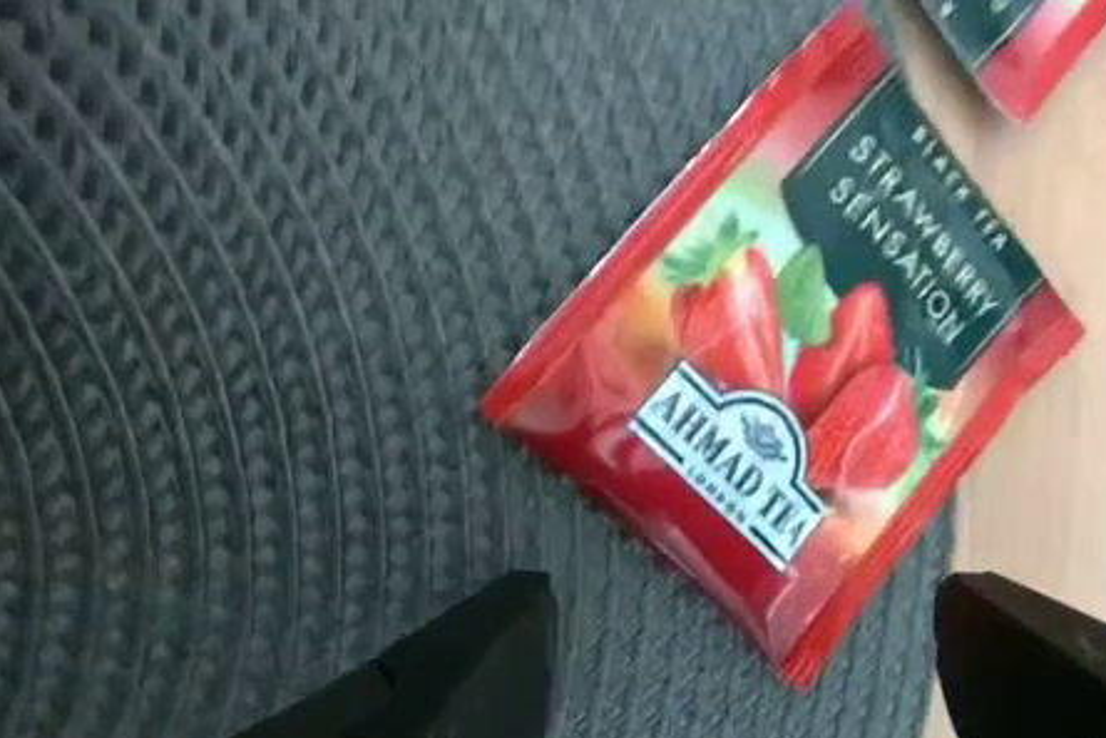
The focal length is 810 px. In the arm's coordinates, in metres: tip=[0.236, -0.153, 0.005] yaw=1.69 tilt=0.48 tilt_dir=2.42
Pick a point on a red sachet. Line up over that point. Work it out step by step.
Red sachet: at (786, 411)
Spot straight below the gripper: (738, 586)
Offset right in the image ~ 0.007 m
Offset up in the image ~ 0.024 m
Image right, in the arm's axes = (cos(yaw), sin(yaw)) = (cos(1.69), sin(1.69)) = (-0.119, 0.993)
Image up, in the arm's axes = (-sin(yaw), cos(yaw)) = (-0.993, -0.119)
Move = offset right * image right + offset up * image up = 0.007 * (-0.119, 0.993) + 0.024 * (-0.993, -0.119) = (-0.025, 0.004) m
New position = tip + move = (0.236, -0.153) + (-0.025, 0.004) = (0.211, -0.149) m
Distance to move = sqrt((-0.025)**2 + 0.004**2) = 0.025 m
Lined up before the move (within 0.02 m)? 0.025 >= 0.02, so no
